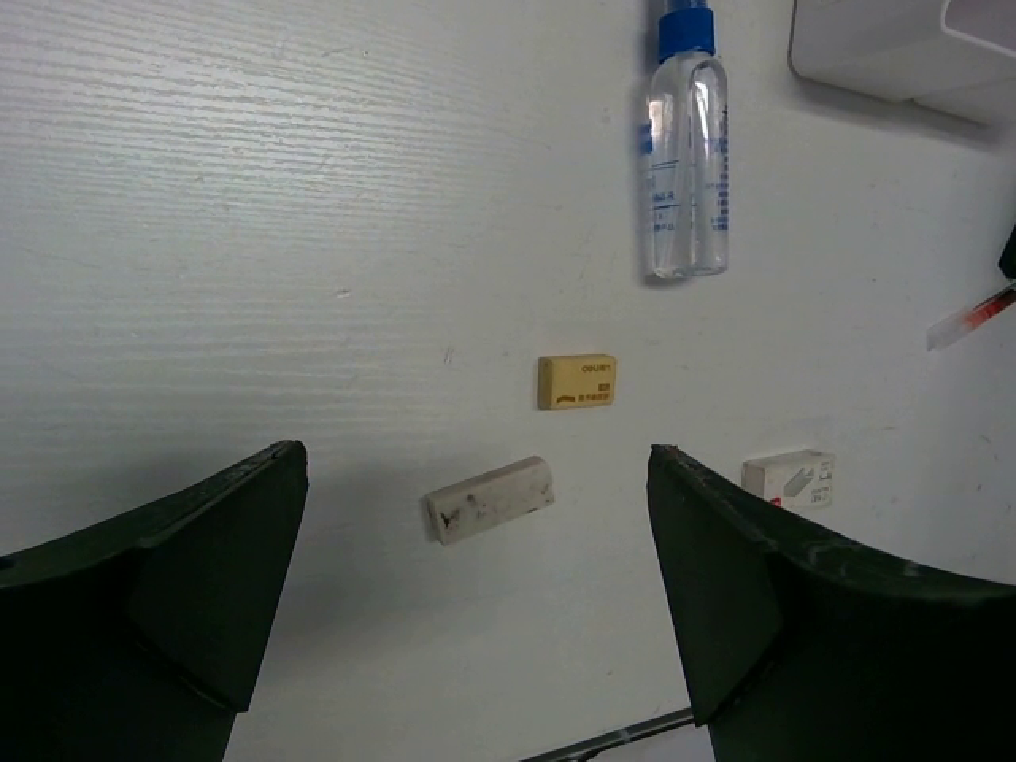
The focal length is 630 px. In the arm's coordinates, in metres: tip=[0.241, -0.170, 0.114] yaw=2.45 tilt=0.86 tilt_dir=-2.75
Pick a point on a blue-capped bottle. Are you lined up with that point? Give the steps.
Blue-capped bottle: at (686, 142)
Where the gripper would land if it went straight down: (358, 395)
Error right in the image ≈ 0.133 m
Error up in the image ≈ 0.101 m
Image right, in the arm's axes = (cos(yaw), sin(yaw)) = (cos(2.45), sin(2.45)) = (-0.770, 0.638)
Image up, in the arm's axes = (-sin(yaw), cos(yaw)) = (-0.638, -0.770)
Move = error right * image right + error up * image up = 0.133 * (-0.770, 0.638) + 0.101 * (-0.638, -0.770) = (-0.167, 0.007) m
Target = tip + move = (0.241, -0.170) + (-0.167, 0.007) = (0.074, -0.163) m
Length of the move = sqrt((-0.167)^2 + 0.007^2) = 0.167 m
Lined up (within 0.02 m)? 0.167 >= 0.02, so no
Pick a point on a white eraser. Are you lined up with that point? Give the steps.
White eraser: at (484, 500)
Where the gripper would land if it went straight down: (358, 395)
Error right in the image ≈ 0.049 m
Error up in the image ≈ -0.047 m
Image right, in the arm's axes = (cos(yaw), sin(yaw)) = (cos(2.45), sin(2.45)) = (-0.770, 0.638)
Image up, in the arm's axes = (-sin(yaw), cos(yaw)) = (-0.638, -0.770)
Move = error right * image right + error up * image up = 0.049 * (-0.770, 0.638) + (-0.047) * (-0.638, -0.770) = (-0.008, 0.067) m
Target = tip + move = (0.241, -0.170) + (-0.008, 0.067) = (0.233, -0.103) m
Length of the move = sqrt((-0.008)^2 + 0.067^2) = 0.067 m
Lined up (within 0.02 m)? 0.067 >= 0.02, so no
